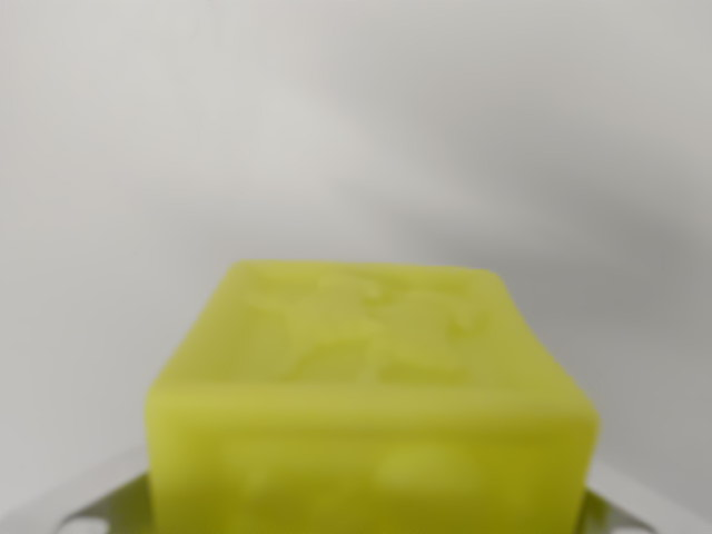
Query: What is the distance between the surface at (165, 22) and the plain white bench at (356, 122), measured point to point?
Result: 0.076m
Query: From this vantage point, how far off is the surface at (368, 16)?
Result: 0.201m
Query: How far into the scene is the plain white bench at (356, 122), counting from the camera?
Result: 0.211m
Query: Estimate depth: the surface at (165, 22).
Result: 0.201m
Query: From where this photo was taken, how far away is the surface at (56, 247)?
Result: 0.224m
Query: What is the depth value of the surface at (626, 387)?
Result: 0.243m
Query: Say the depth of the surface at (272, 110).
Result: 0.210m
